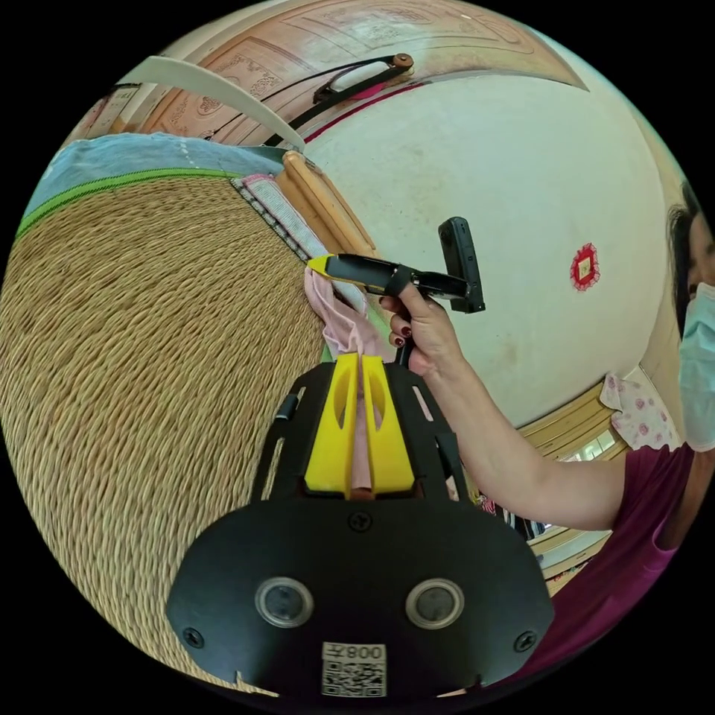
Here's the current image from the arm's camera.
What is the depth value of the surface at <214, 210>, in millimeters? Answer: About 192 mm.
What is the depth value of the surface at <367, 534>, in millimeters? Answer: About 44 mm.
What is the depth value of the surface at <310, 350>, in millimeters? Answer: About 287 mm.
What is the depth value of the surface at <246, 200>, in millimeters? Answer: About 265 mm.
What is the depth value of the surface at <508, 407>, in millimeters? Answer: About 1791 mm.
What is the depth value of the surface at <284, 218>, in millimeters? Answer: About 322 mm.
